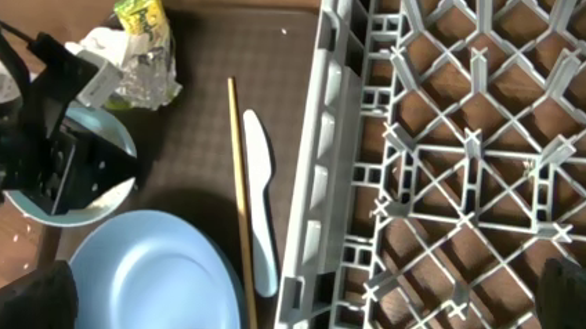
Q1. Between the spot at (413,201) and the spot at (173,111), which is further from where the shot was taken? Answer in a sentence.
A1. Of the spot at (173,111) and the spot at (413,201), the one with the larger depth is the spot at (173,111).

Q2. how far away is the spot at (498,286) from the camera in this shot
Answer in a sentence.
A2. The spot at (498,286) has a depth from the camera of 33.4 cm.

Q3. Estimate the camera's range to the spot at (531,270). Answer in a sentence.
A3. The spot at (531,270) appears at a camera distance of 32.7 cm.

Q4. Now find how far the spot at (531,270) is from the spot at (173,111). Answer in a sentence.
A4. The distance separating the spot at (173,111) and the spot at (531,270) is roughly 36.2 cm.

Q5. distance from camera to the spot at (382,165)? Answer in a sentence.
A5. From the look of it, the spot at (382,165) is 37.0 cm from the camera.

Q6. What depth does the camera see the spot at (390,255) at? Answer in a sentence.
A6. Along the camera's viewing axis, the spot at (390,255) is 37.1 cm out.

